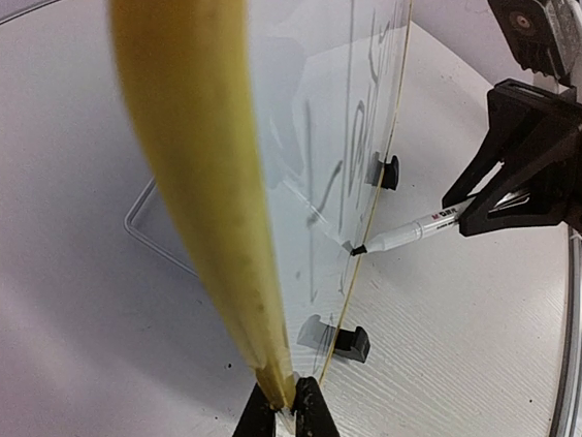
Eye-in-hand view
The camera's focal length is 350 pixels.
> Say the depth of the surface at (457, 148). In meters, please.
Approx. 0.395 meters.
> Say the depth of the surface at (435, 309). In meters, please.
Approx. 0.261 meters.
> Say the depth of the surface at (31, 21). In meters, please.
Approx. 0.271 meters.
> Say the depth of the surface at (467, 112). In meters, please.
Approx. 0.463 meters.
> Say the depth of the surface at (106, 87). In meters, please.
Approx. 0.260 meters.
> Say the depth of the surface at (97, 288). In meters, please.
Approx. 0.185 meters.
